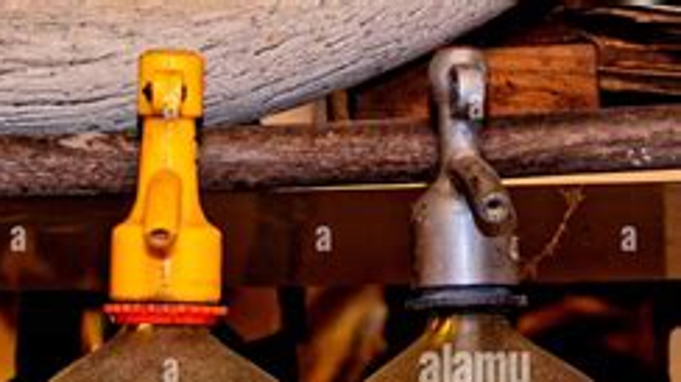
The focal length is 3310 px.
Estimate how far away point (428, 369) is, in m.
1.159
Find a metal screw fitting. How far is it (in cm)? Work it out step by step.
Position in the image: (464, 199)
Edge pixels: (456, 48), (467, 302)
Size in the image = √((467 − 456)² + (302 − 48)²) = 254 px
Physical size ≈ 8.7 cm
Depth = focal length × physical size ÷ size in the image = 3310 × 8.7 ÷ 254 = 113.4 cm
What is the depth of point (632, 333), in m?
1.330
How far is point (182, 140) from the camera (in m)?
1.121
